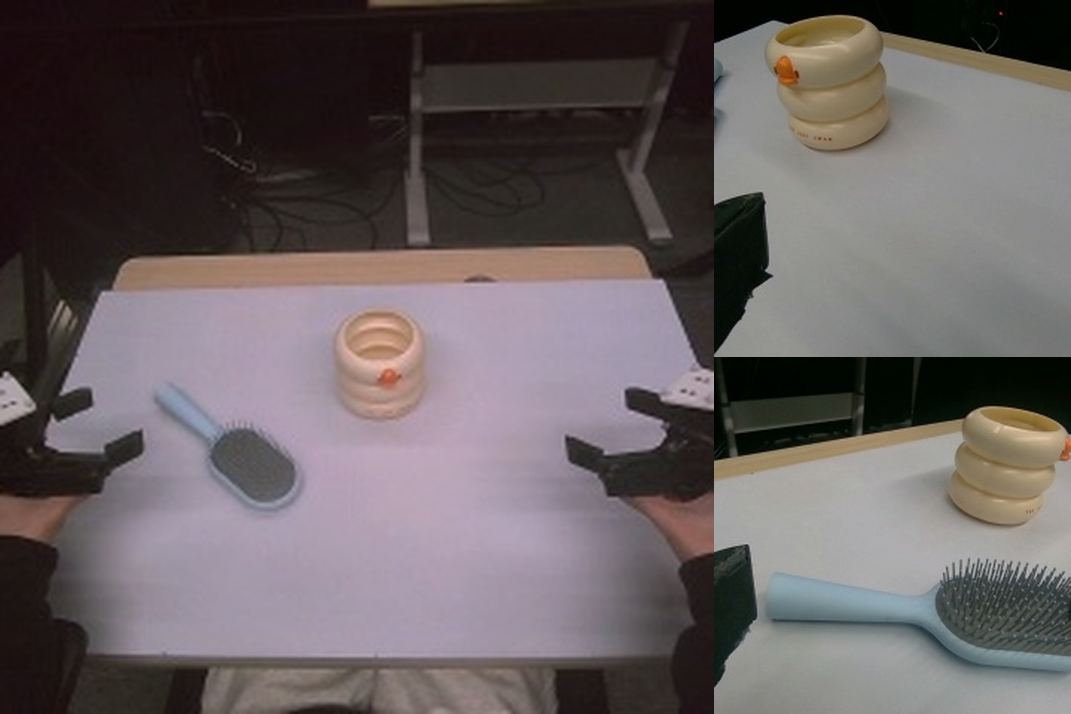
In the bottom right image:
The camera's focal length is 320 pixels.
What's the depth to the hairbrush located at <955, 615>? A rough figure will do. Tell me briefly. I'd say 21cm.
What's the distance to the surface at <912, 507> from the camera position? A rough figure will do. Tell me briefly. 35cm from the camera.
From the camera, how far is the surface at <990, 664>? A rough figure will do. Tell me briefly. Roughly 20cm from the viewpoint.
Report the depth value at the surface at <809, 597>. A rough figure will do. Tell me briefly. It's roughly 21cm from the lens.
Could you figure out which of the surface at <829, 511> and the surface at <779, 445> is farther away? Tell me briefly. The surface at <779, 445> is the more distant one.
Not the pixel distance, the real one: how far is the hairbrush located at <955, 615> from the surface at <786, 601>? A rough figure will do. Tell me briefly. They're about 11cm apart.
